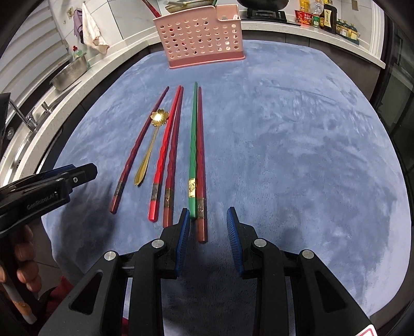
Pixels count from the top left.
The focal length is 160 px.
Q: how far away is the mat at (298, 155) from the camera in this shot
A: 152 mm.
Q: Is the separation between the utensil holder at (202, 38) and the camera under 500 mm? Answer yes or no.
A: Yes.
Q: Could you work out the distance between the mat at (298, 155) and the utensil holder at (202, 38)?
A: 309 mm.
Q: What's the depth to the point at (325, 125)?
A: 165 mm.
